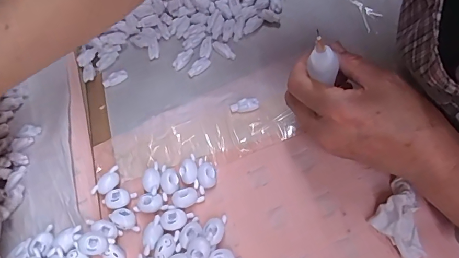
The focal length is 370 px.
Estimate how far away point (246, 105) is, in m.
0.377
